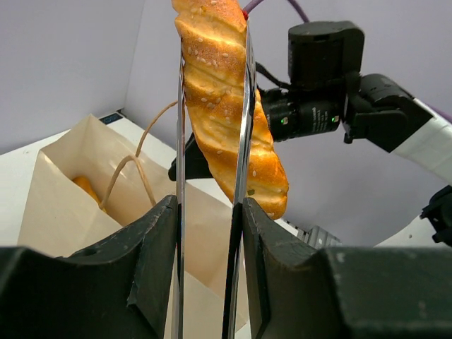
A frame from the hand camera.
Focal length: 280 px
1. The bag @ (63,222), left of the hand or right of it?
Left
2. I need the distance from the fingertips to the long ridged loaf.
10.5 centimeters
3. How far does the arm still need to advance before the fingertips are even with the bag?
5.7 centimeters
